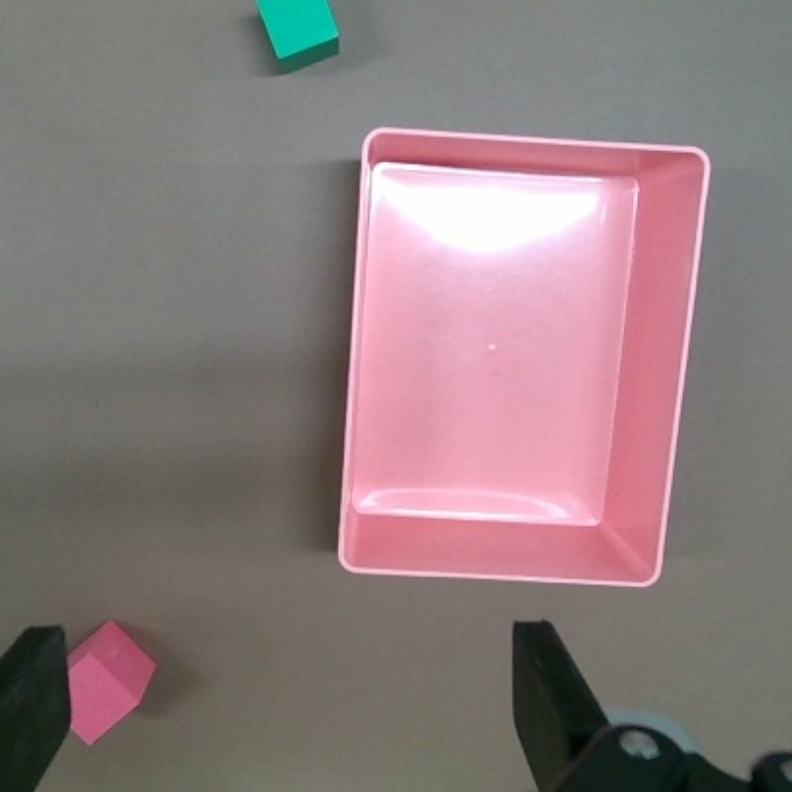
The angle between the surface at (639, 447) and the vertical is 4°.
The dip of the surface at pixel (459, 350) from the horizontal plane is 0°.
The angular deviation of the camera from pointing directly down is 12°.
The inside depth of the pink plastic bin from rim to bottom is 0.09 m.
